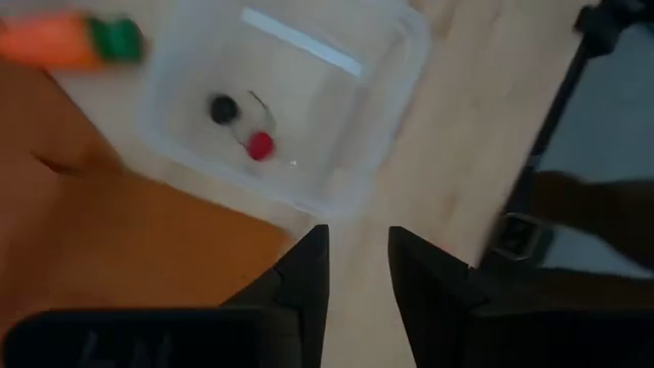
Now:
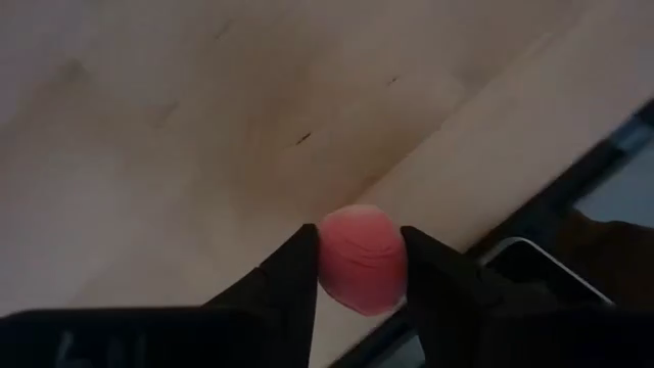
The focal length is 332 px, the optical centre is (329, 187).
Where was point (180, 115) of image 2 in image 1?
[388, 218]
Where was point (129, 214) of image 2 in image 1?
[382, 254]
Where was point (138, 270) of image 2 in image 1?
[388, 272]
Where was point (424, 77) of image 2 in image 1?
[451, 175]
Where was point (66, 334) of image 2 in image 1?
on the gripper
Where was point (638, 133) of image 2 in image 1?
[537, 153]
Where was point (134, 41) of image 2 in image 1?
[373, 204]
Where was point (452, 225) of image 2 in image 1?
[483, 216]
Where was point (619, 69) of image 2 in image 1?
[516, 138]
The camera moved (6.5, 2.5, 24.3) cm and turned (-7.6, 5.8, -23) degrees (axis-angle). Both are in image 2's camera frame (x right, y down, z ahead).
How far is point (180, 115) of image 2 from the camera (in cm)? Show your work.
In image 1: (388, 218)
Lens distortion: small
Without the rotation = (388, 218) rotated by (7.6, -5.8, 23) degrees = (347, 188)
Disparity in x = 347 − 180 = 167 px
Pixels from centre = 347 − 329 = 18 px
Depth = (focal length × move right − pixels from centre × move ahead) / disparity = (332 × 6.5 − 18 × 24.3) / 167 = (2158 − 437.4) / 167 = 1720.6 / 167 = 10.3 cm
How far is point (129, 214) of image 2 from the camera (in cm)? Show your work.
In image 1: (382, 254)
Lens distortion: small
Without the rotation = (382, 254) rotated by (7.6, -5.8, 23) degrees = (327, 218)
Disparity in x = 327 − 129 = 198 px
Pixels from centre = 327 − 329 = -2 px
Depth = (focal length × move right − pixels from centre × move ahead) / disparity = (332 × 6.5 − (-2) × 24.3) / 198 = (2158 − (-48.6)) / 198 = 2206.6 / 198 = 11.1 cm
